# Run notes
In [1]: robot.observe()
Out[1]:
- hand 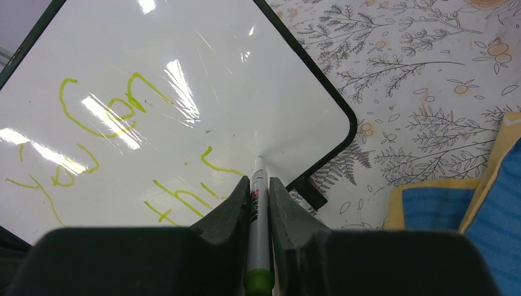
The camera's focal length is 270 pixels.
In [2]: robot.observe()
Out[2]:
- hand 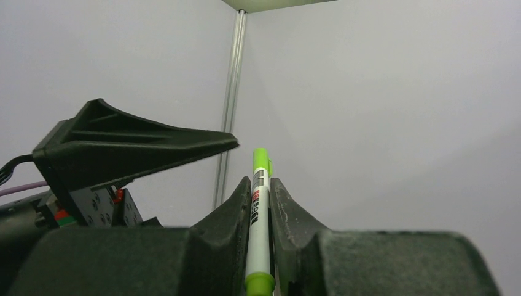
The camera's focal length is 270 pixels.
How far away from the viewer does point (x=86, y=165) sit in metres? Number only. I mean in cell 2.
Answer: 0.121
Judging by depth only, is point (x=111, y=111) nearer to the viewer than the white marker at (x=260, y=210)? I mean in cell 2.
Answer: No.
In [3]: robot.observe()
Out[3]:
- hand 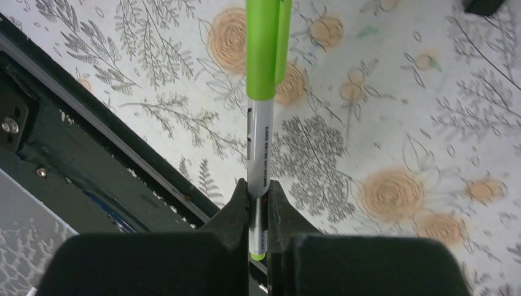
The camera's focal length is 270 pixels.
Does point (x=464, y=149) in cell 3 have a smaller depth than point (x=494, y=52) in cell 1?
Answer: Yes.
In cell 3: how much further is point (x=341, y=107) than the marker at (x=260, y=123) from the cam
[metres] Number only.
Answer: 0.068
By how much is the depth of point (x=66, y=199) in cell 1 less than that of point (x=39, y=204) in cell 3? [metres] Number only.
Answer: 0.063
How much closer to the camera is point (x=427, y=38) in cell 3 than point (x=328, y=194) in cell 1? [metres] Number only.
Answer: 0.092
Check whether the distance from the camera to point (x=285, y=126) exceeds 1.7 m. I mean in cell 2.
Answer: No.
